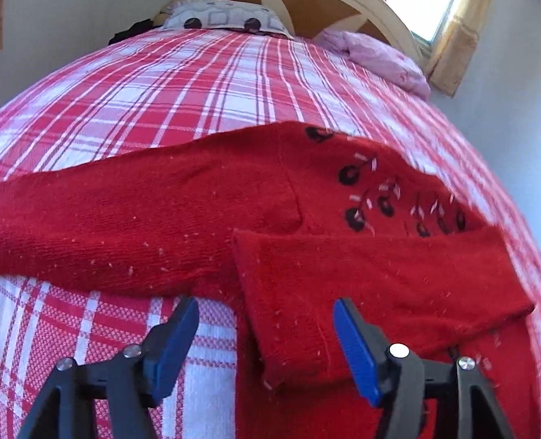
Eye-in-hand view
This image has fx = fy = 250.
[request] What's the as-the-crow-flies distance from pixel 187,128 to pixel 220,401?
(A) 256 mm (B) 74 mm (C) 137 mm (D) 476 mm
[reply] (A) 256 mm
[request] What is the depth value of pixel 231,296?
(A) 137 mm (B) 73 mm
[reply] (A) 137 mm
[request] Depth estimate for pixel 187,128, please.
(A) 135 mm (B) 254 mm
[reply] (B) 254 mm
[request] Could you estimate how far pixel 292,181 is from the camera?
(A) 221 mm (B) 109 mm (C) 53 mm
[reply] (A) 221 mm
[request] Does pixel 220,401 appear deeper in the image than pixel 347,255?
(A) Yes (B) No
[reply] (B) No
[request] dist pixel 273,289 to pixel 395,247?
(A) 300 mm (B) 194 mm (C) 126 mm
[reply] (C) 126 mm
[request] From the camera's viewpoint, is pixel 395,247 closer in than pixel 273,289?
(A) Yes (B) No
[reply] (B) No
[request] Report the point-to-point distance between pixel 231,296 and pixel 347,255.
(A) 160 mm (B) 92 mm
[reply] (B) 92 mm
